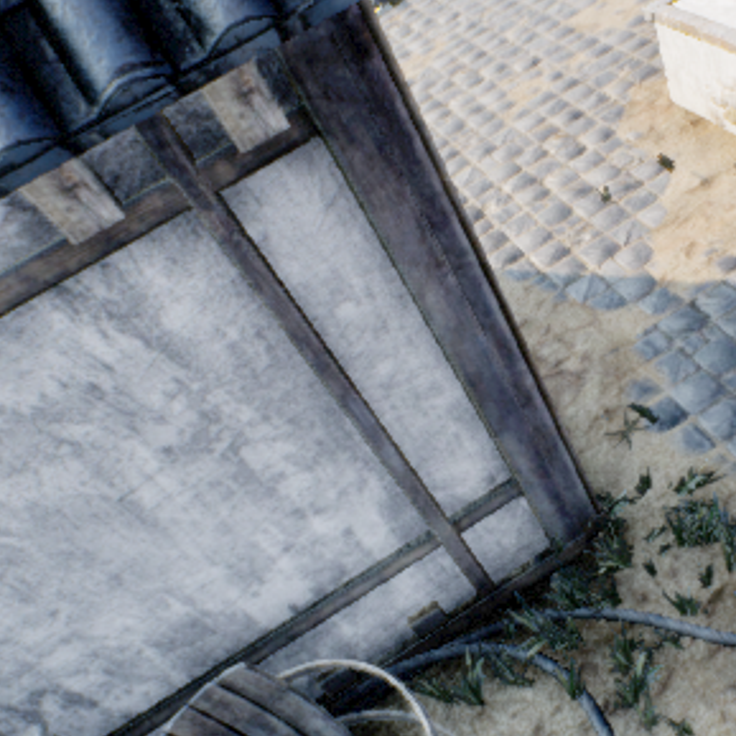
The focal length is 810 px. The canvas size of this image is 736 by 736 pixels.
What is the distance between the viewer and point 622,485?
13.0 feet

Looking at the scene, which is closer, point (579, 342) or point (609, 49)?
point (579, 342)

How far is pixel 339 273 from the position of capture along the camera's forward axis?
2.69m

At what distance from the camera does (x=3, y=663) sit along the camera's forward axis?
3.15 meters

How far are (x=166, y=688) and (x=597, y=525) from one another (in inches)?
79.1

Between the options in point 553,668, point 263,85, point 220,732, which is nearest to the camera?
point 263,85

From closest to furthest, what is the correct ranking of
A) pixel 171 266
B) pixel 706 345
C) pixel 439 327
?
pixel 171 266
pixel 439 327
pixel 706 345

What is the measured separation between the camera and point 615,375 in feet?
14.8

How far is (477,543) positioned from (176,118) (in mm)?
2176

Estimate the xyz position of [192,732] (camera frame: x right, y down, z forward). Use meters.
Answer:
(-0.58, 1.27, 2.95)

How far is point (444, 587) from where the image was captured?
370cm

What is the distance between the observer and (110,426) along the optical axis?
9.05 ft

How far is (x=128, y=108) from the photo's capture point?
4.51 ft

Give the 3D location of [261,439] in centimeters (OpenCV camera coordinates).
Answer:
(-34, 25, 295)

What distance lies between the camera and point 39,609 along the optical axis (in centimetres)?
307

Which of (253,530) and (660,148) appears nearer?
(253,530)

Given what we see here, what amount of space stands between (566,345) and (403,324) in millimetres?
2274

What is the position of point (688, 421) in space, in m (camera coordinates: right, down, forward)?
(1.69, 0.28, 4.04)

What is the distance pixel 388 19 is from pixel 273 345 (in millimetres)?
8405

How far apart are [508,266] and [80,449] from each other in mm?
3589

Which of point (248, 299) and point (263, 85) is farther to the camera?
point (248, 299)

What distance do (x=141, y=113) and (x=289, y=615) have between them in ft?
8.25

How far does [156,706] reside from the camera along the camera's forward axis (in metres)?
3.50
